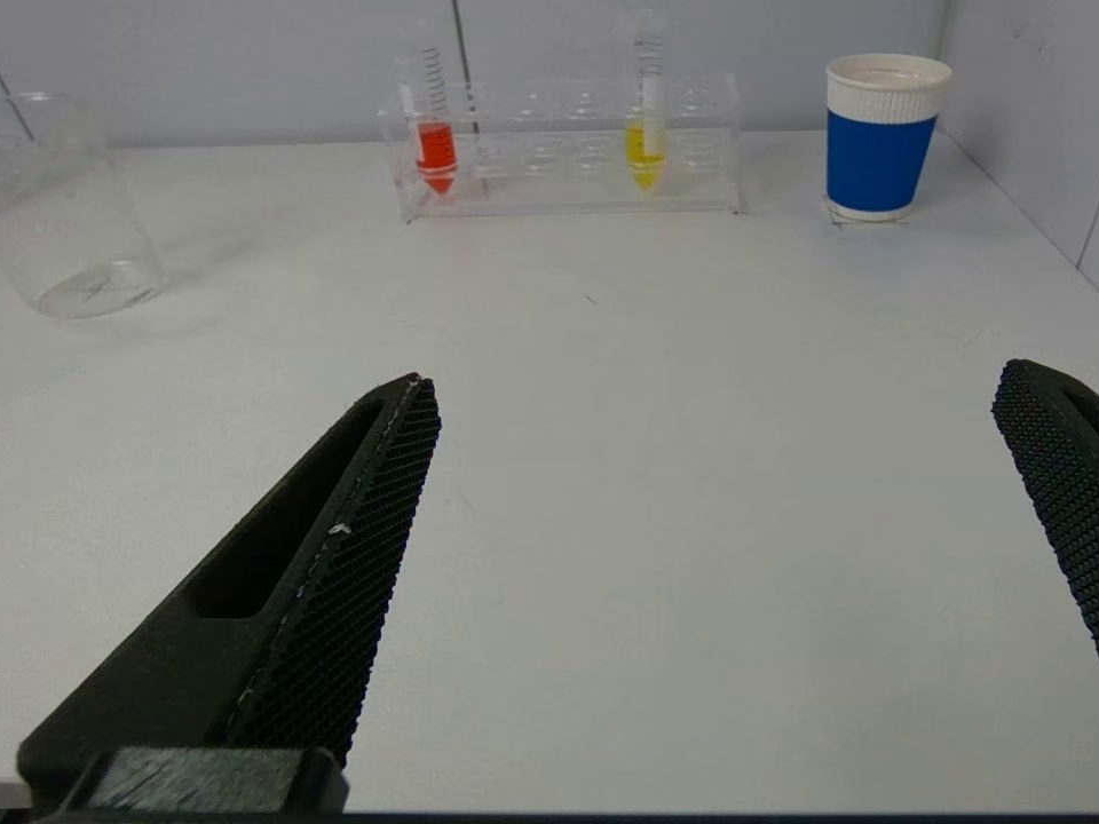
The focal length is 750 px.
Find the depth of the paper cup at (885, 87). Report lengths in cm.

44.1

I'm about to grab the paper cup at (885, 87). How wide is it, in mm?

63

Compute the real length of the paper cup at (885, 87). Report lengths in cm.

10.7

